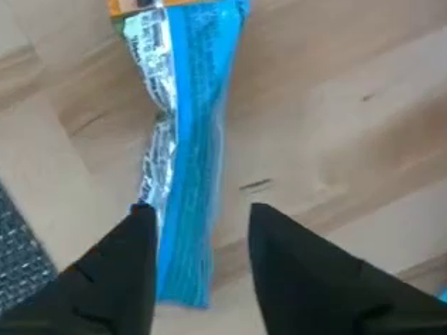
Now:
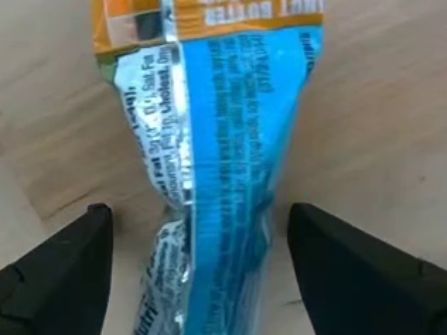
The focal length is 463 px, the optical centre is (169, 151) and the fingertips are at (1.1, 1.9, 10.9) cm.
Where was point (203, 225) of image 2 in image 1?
[182, 116]
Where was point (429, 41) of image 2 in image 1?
[319, 7]
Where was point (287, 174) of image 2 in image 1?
[233, 91]
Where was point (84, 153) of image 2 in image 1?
[98, 87]
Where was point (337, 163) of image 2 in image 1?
[265, 89]
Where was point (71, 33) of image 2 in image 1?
[90, 5]
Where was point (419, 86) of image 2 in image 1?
[314, 38]
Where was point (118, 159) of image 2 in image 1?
[122, 90]
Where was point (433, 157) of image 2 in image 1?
[327, 84]
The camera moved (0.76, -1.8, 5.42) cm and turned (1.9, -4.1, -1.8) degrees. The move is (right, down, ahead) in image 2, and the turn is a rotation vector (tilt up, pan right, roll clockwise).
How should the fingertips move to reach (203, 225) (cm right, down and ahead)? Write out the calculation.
Same point in image 1: (182, 116)
Lens distortion: small
Corrected for the turn = (182, 116) rotated by (-1.9, 4.1, 1.8) degrees = (216, 132)
Parallax in y = 132 - 225 = -93 px
Pixels from centre = 132 - 151 = -19 px
Depth = (focal length × move down - pixels from centre × move ahead) / parallax = (463 × (-1.8) - (-19) × 5.42) / (-93) = (-833.4 - (-102.98)) / (-93) = -730.42 / (-93) = 7.9 cm
Right of the camera = (x - centre x) × depth / focal length = (203 - 169) × 7.9 / 463 = 0.6 cm
Down from the camera = (y - centre y) × depth / focal length = (225 - 151) × 7.9 / 463 = 1.3 cm
From the fingertips = (right, down, depth) - fingertips = (0.6, 1.3, 7.9) - (1.1, 1.9, 10.9) = (-0.5, -0.6, -3.0) cm
Between the fingers? maybe
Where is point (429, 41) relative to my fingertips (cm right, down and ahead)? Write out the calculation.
Same point in image 1: (319, 7)
Lens distortion: small
Corrected for the turn = (319, 7) rotated by (-1.9, 4.1, 1.8) degrees = (359, 25)
Parallax in x = 359 - 429 = -70 px
Pixels from centre = 359 - 169 = 190 px
Depth = (focal length × move right - pixels from centre × move ahead) / parallax = (463 × 0.76 - 190 × 5.42) / (-70) = (351.88 - 1029.8) / (-70) = -677.92 / (-70) = 9.7 cm
Right of the camera = (x - centre x) × depth / focal length = (429 - 169) × 9.7 / 463 = 5.4 cm
Down from the camera = (y - centre y) × depth / focal length = (41 - 151) × 9.7 / 463 = -2.3 cm
From the fingertips = (right, down, depth) - fingertips = (5.4, -2.3, 9.7) - (1.1, 1.9, 10.9) = (4.3, -4.2, -1.2) cm
Between the fingers? no
